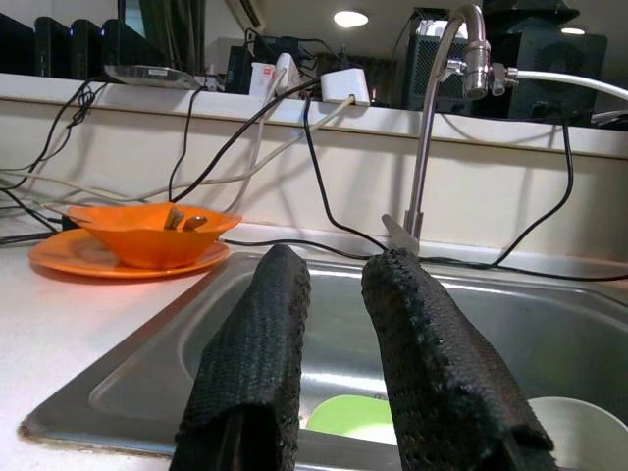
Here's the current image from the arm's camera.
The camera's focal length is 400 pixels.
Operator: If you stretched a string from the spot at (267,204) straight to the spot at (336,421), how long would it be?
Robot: 354 mm
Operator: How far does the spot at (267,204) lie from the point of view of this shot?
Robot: 664 mm
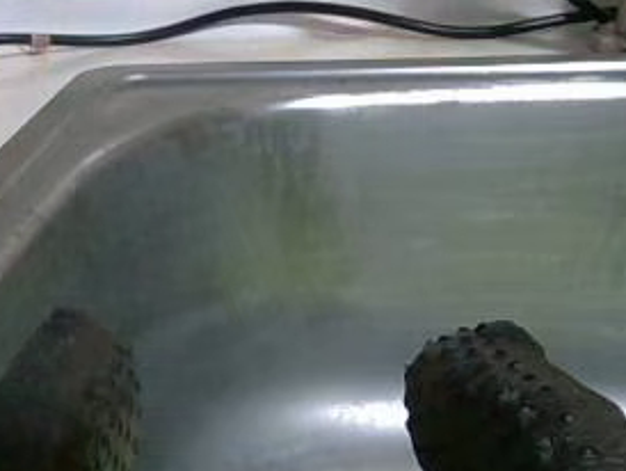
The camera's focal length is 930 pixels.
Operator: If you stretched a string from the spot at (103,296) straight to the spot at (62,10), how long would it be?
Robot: 226 mm
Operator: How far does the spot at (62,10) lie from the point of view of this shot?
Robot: 491 mm
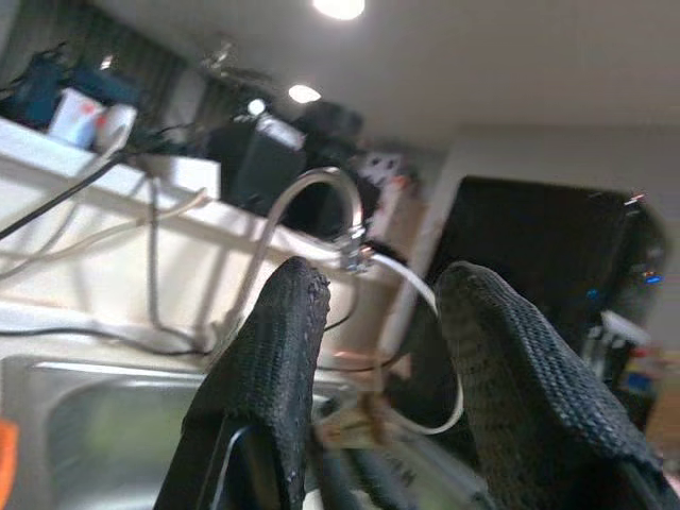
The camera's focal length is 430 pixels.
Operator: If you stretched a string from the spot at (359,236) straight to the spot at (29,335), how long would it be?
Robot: 425 mm
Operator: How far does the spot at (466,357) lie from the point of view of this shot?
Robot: 83 mm
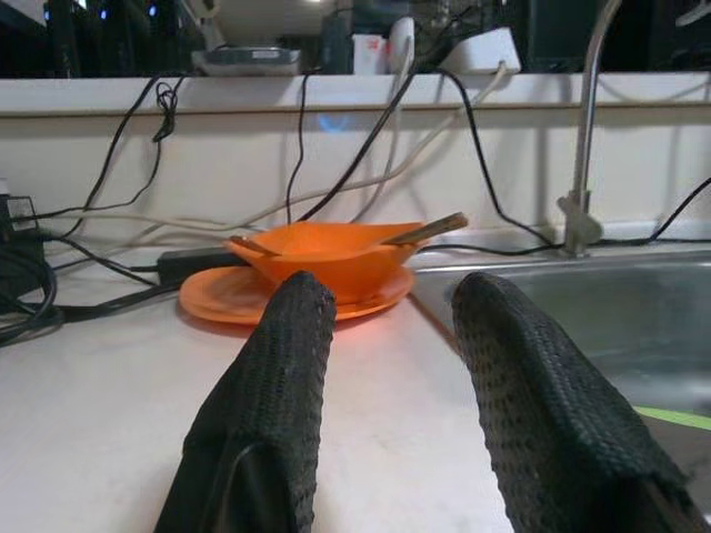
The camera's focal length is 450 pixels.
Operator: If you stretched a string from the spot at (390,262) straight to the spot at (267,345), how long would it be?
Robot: 322 mm
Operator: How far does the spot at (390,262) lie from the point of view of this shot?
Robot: 390 mm
